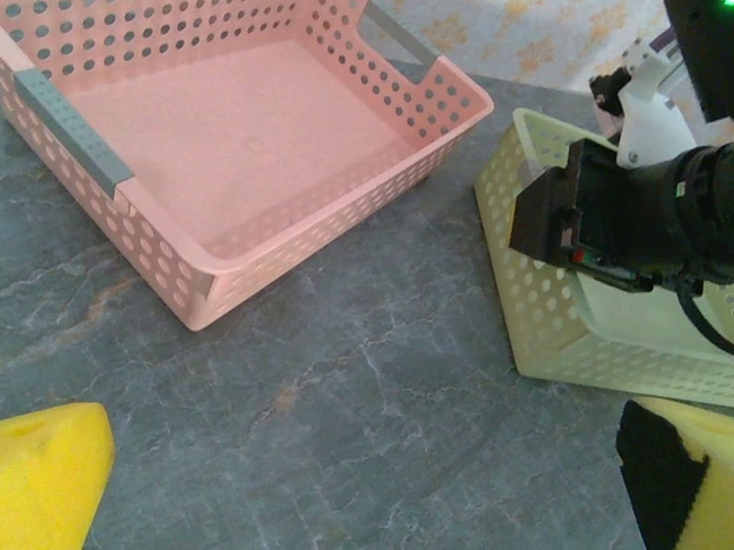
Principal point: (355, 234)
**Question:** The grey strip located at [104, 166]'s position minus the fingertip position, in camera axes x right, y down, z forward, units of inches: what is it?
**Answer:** -4.5, -2.6, 5.5

